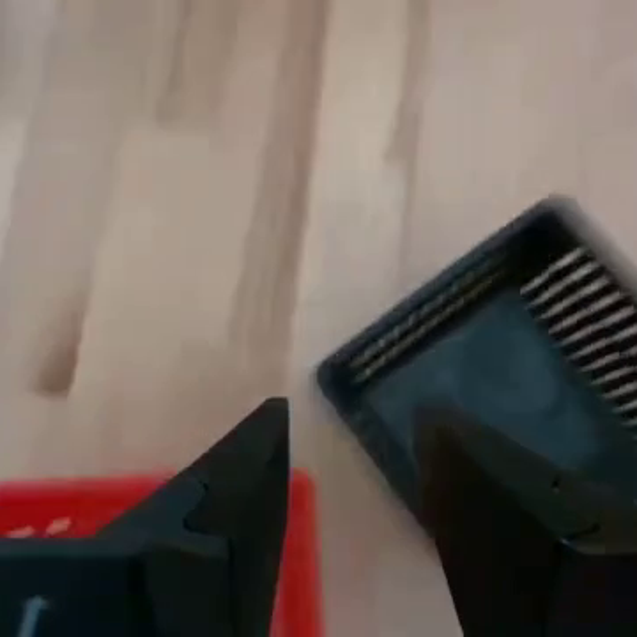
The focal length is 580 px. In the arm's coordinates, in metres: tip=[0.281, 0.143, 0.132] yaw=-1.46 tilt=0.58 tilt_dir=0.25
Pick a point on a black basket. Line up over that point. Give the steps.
Black basket: pixel (531, 338)
Where the gripper would land: (349, 436)
Offset right in the picture ~ 0.078 m
Offset up in the picture ~ 0.042 m
Picture right, in the arm's axes = (cos(yaw), sin(yaw)) = (cos(-1.46), sin(-1.46)) = (0.111, -0.994)
Picture up, in the arm's axes = (-sin(yaw), cos(yaw)) = (0.994, 0.111)
Move = offset right * picture right + offset up * picture up = 0.078 * (0.111, -0.994) + 0.042 * (0.994, 0.111) = (0.050, -0.073) m
Goal = tip + move = (0.281, 0.143) + (0.050, -0.073) = (0.331, 0.070) m
Distance to move = sqrt(0.050**2 + (-0.073)**2) = 0.088 m
Lined up already (within 0.02 m)? 0.088 >= 0.02, so no
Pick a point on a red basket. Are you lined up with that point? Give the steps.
Red basket: pixel (48, 506)
Where the gripper would land: (349, 436)
Offset right in the picture ~ -0.109 m
Offset up in the picture ~ -0.026 m
Picture right, in the arm's axes = (cos(yaw), sin(yaw)) = (cos(-1.46), sin(-1.46)) = (0.111, -0.994)
Picture up, in the arm's axes = (-sin(yaw), cos(yaw)) = (0.994, 0.111)
Move = offset right * picture right + offset up * picture up = -0.109 * (0.111, -0.994) + (-0.026) * (0.994, 0.111) = (-0.038, 0.105) m
Goal = tip + move = (0.281, 0.143) + (-0.038, 0.105) = (0.243, 0.248) m
Distance to move = sqrt((-0.038)**2 + 0.105**2) = 0.112 m
Lined up (within 0.02 m)? 0.112 >= 0.02, so no
